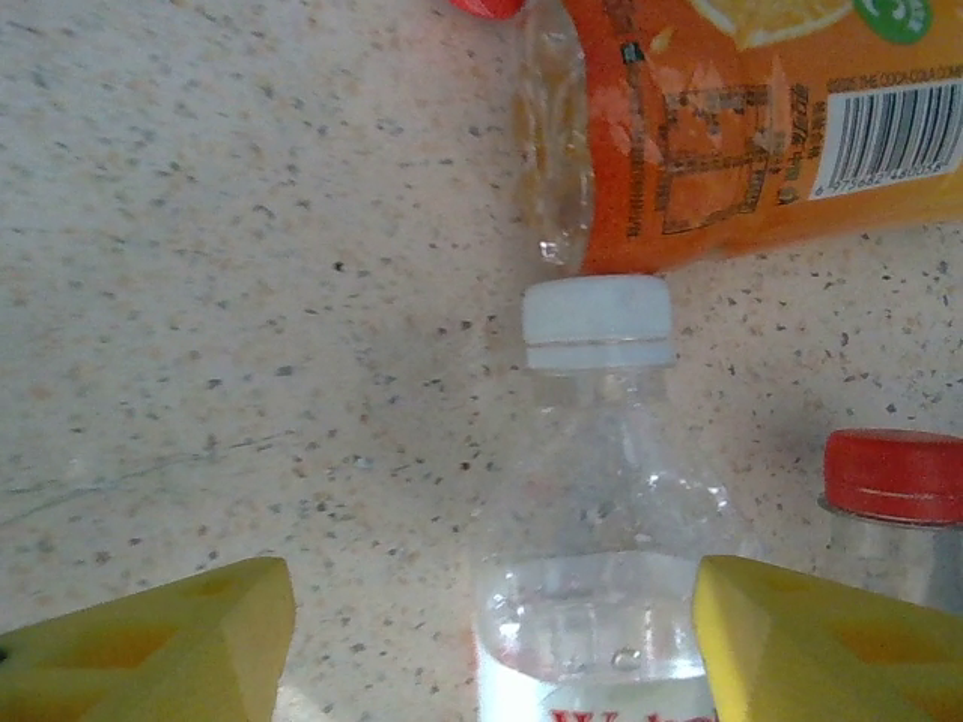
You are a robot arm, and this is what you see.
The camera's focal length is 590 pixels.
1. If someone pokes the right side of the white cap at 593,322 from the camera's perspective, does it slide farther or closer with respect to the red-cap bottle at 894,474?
Farther.
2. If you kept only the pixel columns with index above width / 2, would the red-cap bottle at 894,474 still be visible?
Yes.
